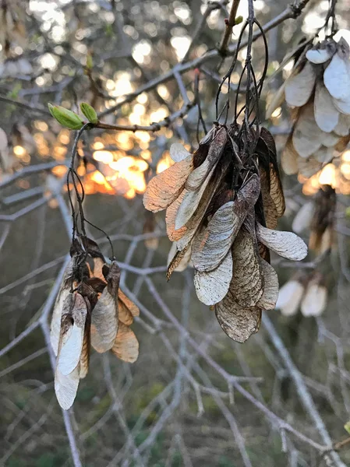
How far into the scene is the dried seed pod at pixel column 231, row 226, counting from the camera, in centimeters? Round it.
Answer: ~21 cm
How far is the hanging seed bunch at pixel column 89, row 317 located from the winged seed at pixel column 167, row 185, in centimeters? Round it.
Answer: ~6 cm
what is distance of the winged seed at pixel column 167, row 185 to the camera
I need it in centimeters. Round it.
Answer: ~22 cm
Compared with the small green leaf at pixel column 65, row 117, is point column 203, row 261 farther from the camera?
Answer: nope
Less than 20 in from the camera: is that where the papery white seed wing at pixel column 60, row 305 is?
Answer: yep
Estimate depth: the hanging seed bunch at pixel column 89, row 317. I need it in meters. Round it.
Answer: ~0.24 m
